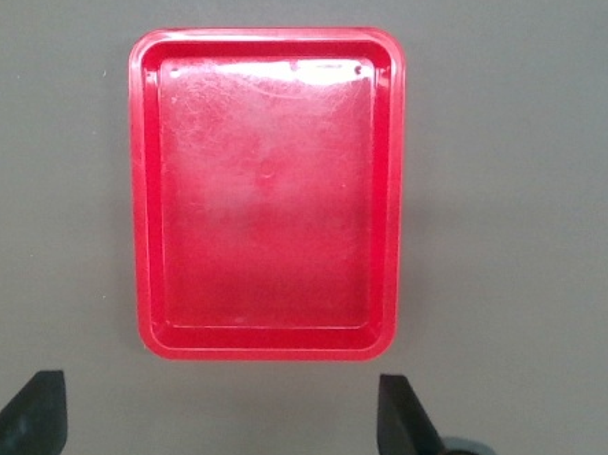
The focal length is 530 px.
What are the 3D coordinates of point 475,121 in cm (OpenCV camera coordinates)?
(17.3, -10.8, 54.5)

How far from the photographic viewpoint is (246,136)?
53.4 cm

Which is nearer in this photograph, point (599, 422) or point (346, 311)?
point (346, 311)

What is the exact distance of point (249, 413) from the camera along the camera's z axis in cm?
60.0

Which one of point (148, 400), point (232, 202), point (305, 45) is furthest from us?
point (148, 400)

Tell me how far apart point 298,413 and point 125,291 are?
0.765 ft

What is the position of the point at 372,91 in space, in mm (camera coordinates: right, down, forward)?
(68, -137, 530)

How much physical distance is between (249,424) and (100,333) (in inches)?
7.58

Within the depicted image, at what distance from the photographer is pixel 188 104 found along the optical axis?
52.4 cm

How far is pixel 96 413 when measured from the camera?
59.1cm

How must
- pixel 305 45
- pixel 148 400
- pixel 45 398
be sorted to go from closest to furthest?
1. pixel 45 398
2. pixel 305 45
3. pixel 148 400

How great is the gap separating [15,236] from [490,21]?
537 millimetres

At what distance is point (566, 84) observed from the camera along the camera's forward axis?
0.54m

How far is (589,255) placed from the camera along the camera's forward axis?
0.58 m

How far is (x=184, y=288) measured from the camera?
56.5cm

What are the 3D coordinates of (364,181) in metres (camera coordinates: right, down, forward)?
(0.061, -0.048, 0.550)

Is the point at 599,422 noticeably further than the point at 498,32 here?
Yes

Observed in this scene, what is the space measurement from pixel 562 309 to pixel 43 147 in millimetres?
574

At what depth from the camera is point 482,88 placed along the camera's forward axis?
1.767ft

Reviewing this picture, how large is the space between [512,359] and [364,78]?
0.34 m

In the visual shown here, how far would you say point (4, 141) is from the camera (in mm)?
524

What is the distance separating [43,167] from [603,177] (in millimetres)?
579
